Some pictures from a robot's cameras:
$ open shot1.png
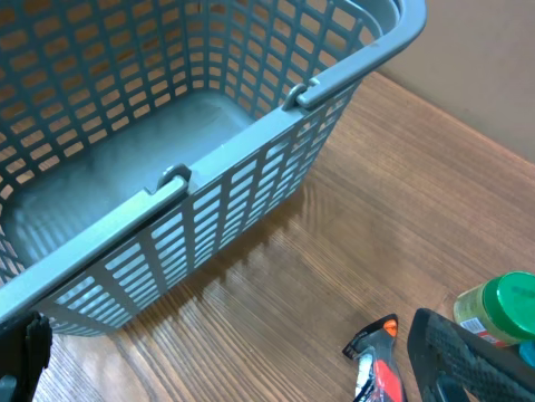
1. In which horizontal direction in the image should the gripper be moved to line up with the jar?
Right
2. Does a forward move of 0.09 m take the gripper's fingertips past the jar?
No
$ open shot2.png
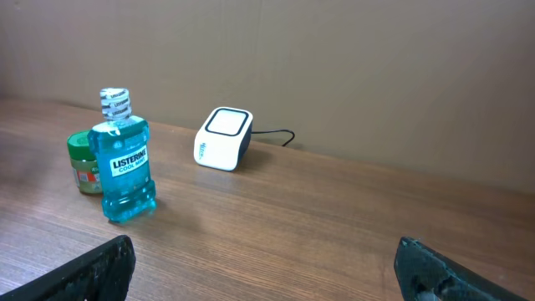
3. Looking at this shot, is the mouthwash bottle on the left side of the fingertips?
Yes
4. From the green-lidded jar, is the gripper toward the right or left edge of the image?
Right
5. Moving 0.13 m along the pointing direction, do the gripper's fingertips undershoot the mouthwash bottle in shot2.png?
Yes
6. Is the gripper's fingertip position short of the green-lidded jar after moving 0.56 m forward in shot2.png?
No
